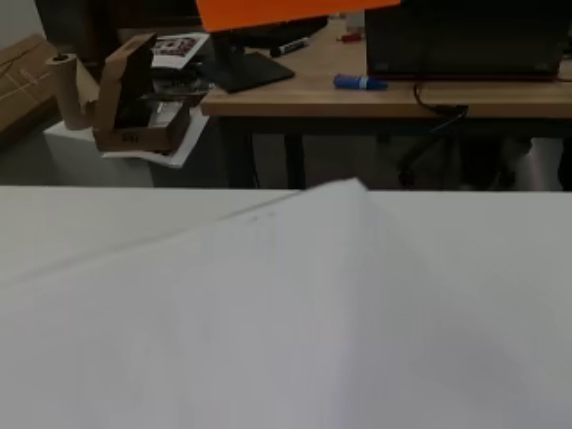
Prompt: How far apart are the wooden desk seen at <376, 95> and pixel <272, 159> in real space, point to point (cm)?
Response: roughly 123.1 centimeters

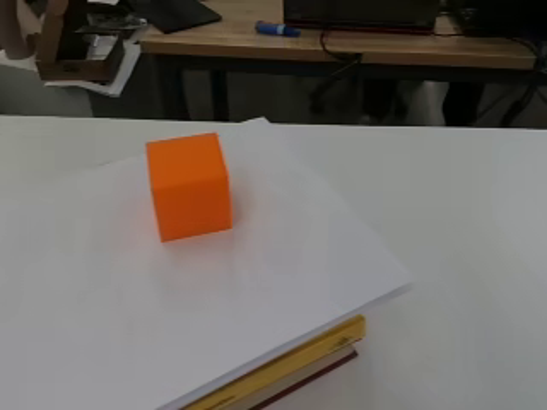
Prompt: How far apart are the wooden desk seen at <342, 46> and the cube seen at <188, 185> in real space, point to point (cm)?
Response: roughly 97.4 centimeters

